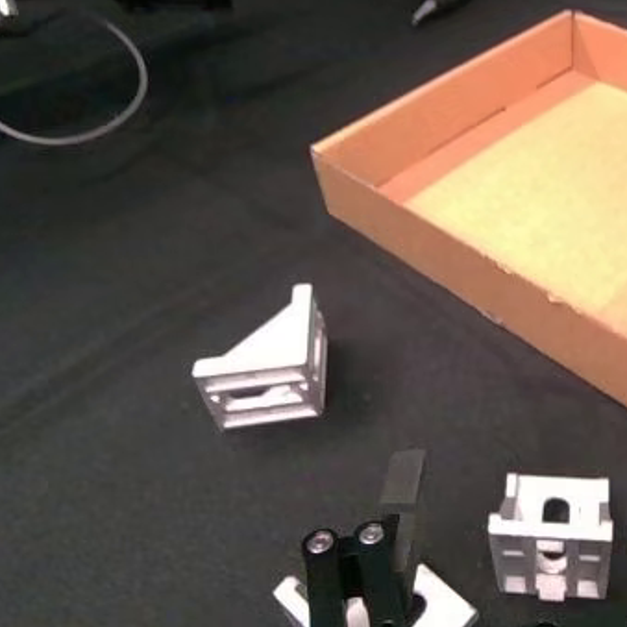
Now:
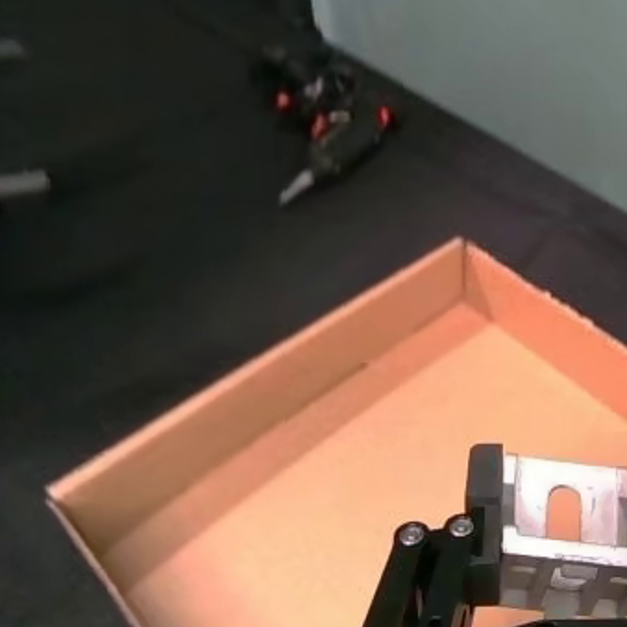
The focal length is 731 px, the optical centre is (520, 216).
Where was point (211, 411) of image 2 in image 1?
[407, 113]
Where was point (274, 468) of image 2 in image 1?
[452, 165]
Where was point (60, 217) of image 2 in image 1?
[243, 47]
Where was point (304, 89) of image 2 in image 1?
out of view
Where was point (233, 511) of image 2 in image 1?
[429, 187]
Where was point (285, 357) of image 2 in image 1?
[452, 82]
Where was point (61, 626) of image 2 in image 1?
[328, 246]
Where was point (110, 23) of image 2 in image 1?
out of view
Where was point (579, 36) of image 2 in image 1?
out of view
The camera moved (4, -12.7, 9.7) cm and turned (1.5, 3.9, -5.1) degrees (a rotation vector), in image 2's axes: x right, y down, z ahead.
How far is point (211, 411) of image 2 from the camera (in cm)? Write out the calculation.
Match in image 1: (407, 113)
Lens distortion: small
With the camera's turn undone = (407, 113) rotated by (-1.5, -3.9, 5.1) degrees = (365, 119)
Parallax in y = 119 - 411 = -292 px
Pixels from centre = 119 - 216 = -97 px
Depth = (focal length · move down - pixels from centre · move ahead) / parallax = (731 · (-12.7) - (-97) · 9.7) / (-292) = (-9283.7 - (-940.9)) / (-292) = -8342.8 / (-292) = 28.6 cm
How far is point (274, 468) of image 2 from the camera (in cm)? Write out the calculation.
Match in image 1: (452, 165)
Lens distortion: small
With the camera's turn undone = (452, 165) rotated by (-1.5, -3.9, 5.1) degrees = (406, 176)
Parallax in y = 176 - 468 = -292 px
Pixels from centre = 176 - 216 = -40 px
Depth = (focal length · move down - pixels from centre · move ahead) / parallax = (731 · (-12.7) - (-40) · 9.7) / (-292) = (-9283.7 - (-388)) / (-292) = -8895.7 / (-292) = 30.5 cm
